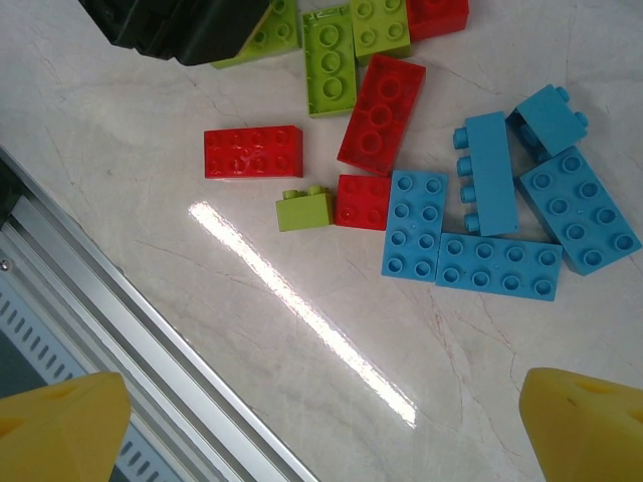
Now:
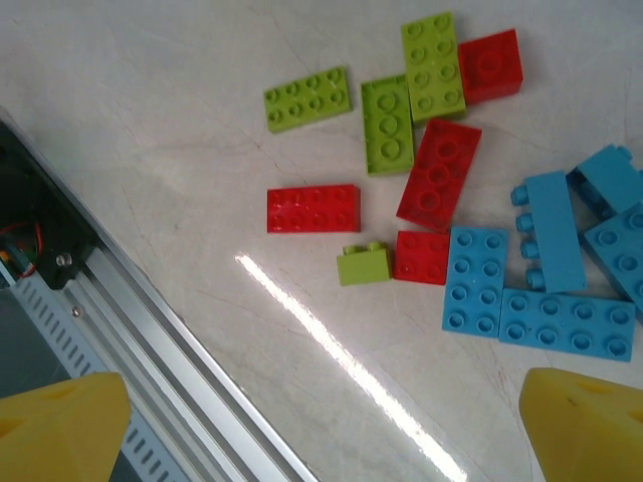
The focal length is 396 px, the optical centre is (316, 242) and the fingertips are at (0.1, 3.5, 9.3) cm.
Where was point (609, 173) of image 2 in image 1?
[546, 114]
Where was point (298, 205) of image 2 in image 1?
[237, 148]
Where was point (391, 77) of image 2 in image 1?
[334, 8]
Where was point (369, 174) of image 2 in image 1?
[311, 115]
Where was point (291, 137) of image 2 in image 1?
[231, 74]
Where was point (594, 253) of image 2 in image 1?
[528, 196]
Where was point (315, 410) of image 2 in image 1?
[259, 357]
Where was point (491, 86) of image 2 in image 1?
[437, 20]
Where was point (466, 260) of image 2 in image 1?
[406, 204]
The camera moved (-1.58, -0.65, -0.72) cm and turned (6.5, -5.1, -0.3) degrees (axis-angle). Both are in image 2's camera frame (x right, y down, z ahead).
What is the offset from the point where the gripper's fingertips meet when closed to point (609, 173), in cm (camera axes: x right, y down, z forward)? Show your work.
Match in image 1: (546, 114)
Lens distortion: small
Corrected for the turn = (546, 114) rotated by (-6.5, 5.1, 0.3) degrees = (588, 158)
Shift in x = 588 - 609 = -21 px
Pixels from centre = 588 - 316 = 272 px
Depth = (focal length × move right - pixels from centre × move ahead) / shift = (396 × (-1.58) - 272 × (-0.72)) / (-21) = (-625.68 - (-195.84)) / (-21) = -429.84 / (-21) = 20.5 cm
Right of the camera = (x - centre x) × depth / focal length = (609 - 316) × 20.5 / 396 = 15.2 cm
Down from the camera = (y - centre y) × depth / focal length = (173 - 242) × 20.5 / 396 = -3.6 cm
Offset = (right, down, depth) - fingertips = (15.2, -3.6, 20.5) - (0.1, 3.5, 9.3) = (15.1, -7.1, 11.2) cm
Would the fingertips close on that exact spot? no
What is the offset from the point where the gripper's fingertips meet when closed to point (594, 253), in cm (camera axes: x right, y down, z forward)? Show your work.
Match in image 1: (528, 196)
Lens distortion: small
Corrected for the turn = (528, 196) rotated by (-6.5, 5.1, 0.3) degrees = (574, 241)
Shift in x = 574 - 594 = -20 px
Pixels from centre = 574 - 316 = 258 px
Depth = (focal length × move right - pixels from centre × move ahead) / shift = (396 × (-1.58) - 258 × (-0.72)) / (-20) = (-625.68 - (-185.76)) / (-20) = -439.92 / (-20) = 22.0 cm
Right of the camera ≈ 15.6 cm
Down from the camera ≈ 0.6 cm
Offset = (right, down, depth) - fingertips = (15.6, 0.6, 22.0) - (0.1, 3.5, 9.3) = (15.5, -2.9, 12.7) cm
Would the fingertips close on that exact spot? no
